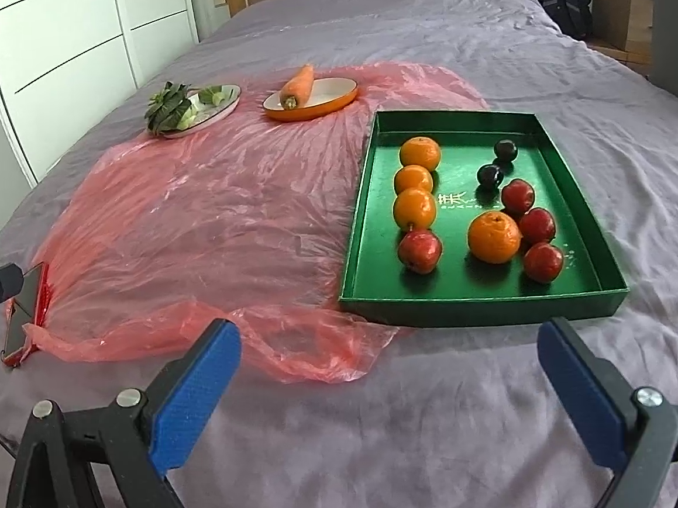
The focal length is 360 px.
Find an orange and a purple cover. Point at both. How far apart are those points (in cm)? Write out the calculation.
Orange: pixel (492, 232), depth ≈ 27.9 cm
Purple cover: pixel (443, 467), depth ≈ 17.3 cm
Difference across the image ≈ 14.4 cm
Depth difference = 27.9 - 17.3 = 10.6 cm
Distance = sqrt(difference across the image^2 + depth difference^2) = sqrt(14.4^2 + 10.6^2) = 17.9 cm
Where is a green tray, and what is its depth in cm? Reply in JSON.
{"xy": [427, 306], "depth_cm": 24.0}
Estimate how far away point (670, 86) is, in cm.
60.2
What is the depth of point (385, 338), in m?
0.23
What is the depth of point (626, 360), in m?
0.20
